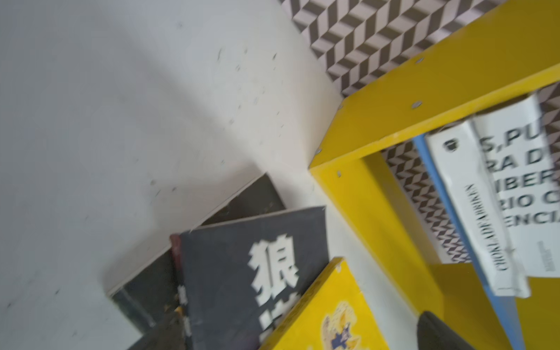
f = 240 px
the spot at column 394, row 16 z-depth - 0.362m.
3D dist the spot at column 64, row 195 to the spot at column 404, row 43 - 0.461m.
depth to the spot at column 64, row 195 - 0.149m.
